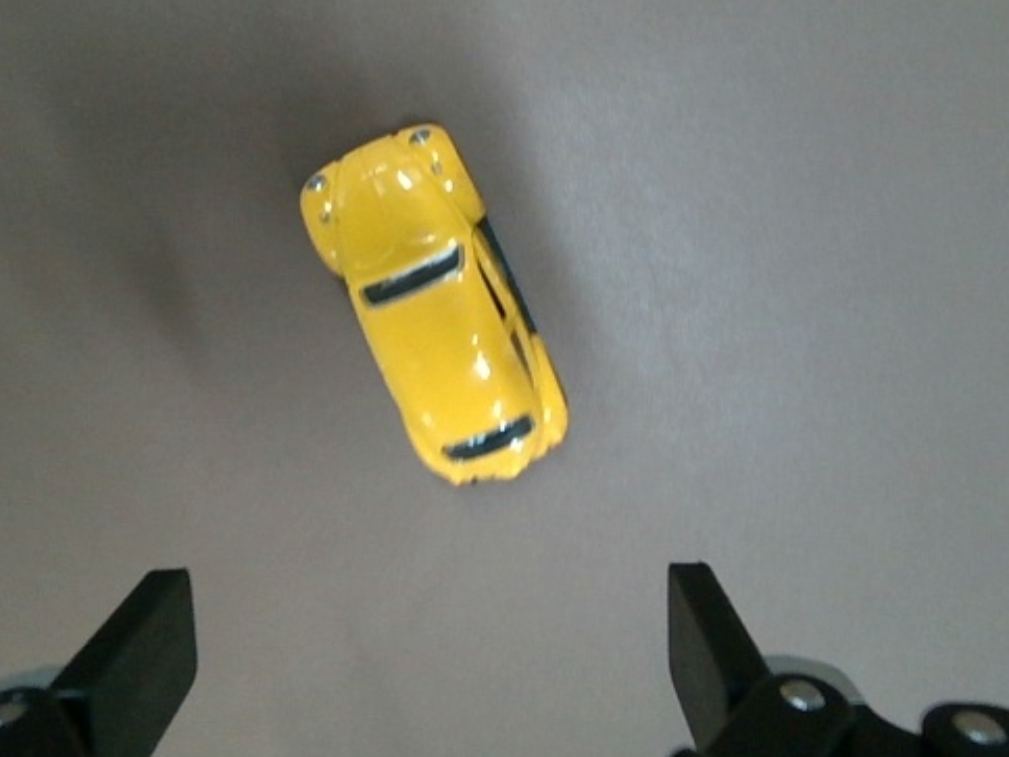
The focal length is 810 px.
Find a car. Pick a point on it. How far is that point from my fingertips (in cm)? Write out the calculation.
Where the fingertips would meet: at (433, 576), depth ≈ 16.4 cm
Car: at (432, 303), depth ≈ 19.7 cm
Forward = object depth − fingertip depth = 19.7 − 16.4 = 3.3 cm
Right of the fingertips ≈ -0.2 cm
Down from the fingertips ≈ -5.5 cm
Straight-line distance = √(forward² + right² + down²) = √(3.3² + (-0.2)² + (-5.5)²) = 6.4 cm
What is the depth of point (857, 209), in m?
0.23
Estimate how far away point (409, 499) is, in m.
0.25
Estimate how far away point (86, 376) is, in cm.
23.8
